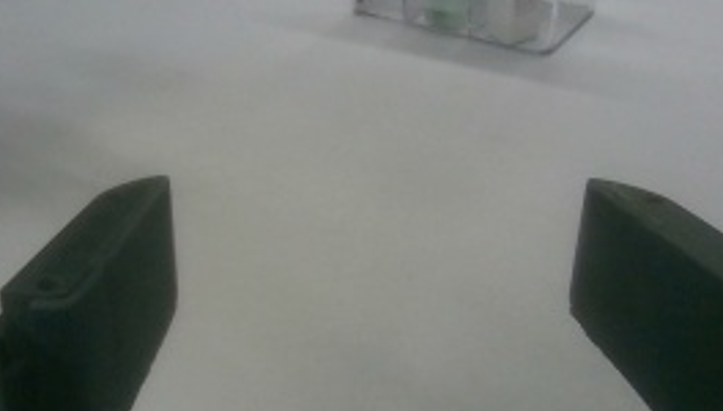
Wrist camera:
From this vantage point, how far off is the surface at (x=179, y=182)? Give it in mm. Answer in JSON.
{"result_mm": 256}
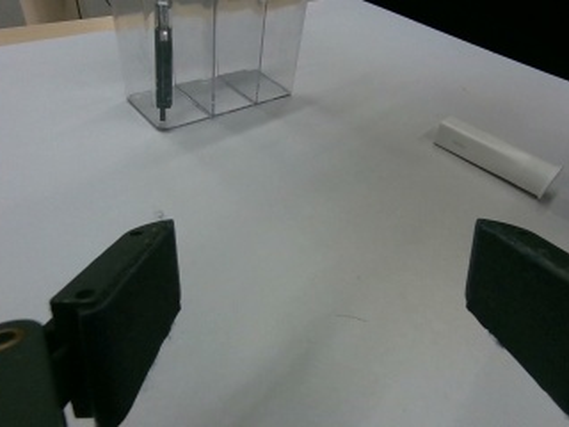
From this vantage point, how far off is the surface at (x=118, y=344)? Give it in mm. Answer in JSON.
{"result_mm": 68}
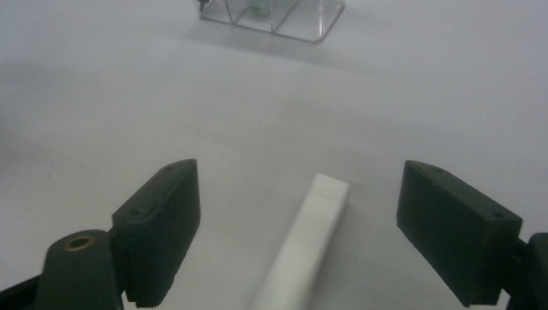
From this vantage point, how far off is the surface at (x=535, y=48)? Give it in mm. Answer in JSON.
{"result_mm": 200}
